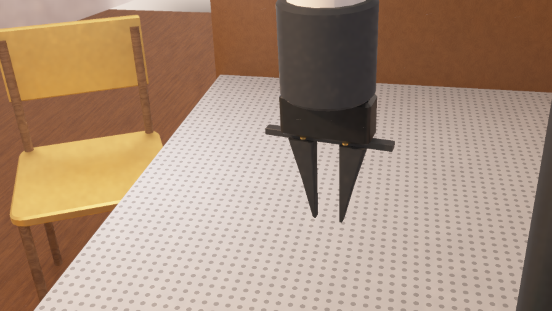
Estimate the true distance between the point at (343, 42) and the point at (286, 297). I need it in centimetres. 48.8 cm
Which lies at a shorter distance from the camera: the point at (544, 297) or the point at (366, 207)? The point at (544, 297)
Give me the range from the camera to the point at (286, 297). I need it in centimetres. 79.4 cm
